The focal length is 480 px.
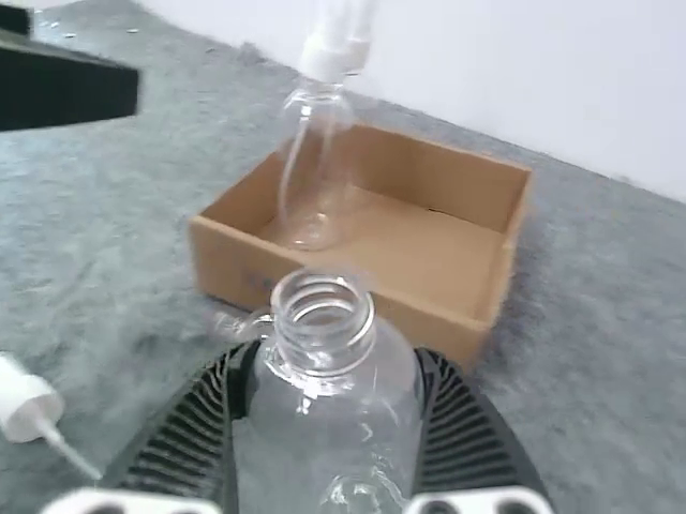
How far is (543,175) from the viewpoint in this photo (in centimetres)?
41.8

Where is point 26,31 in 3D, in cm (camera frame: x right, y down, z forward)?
(-9.8, -6.8, 14.3)

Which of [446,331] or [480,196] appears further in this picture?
[480,196]

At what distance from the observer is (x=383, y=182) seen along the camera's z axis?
361 mm

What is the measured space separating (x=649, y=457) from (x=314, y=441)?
0.199 m

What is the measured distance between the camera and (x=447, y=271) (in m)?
0.310

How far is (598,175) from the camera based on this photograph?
428mm

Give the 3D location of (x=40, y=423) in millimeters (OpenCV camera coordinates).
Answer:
(-133, 71, 205)

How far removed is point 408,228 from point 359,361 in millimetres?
235

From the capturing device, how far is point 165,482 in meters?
0.079

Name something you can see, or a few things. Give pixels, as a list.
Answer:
- uncapped bottle (322, 321)

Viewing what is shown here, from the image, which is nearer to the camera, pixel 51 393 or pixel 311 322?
pixel 311 322

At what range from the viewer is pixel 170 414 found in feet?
0.308

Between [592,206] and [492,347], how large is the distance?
0.188 metres

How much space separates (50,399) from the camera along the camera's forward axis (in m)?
0.208

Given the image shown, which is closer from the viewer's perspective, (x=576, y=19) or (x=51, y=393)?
(x=51, y=393)

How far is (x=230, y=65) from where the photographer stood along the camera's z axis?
525 mm

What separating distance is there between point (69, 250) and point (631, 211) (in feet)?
1.337
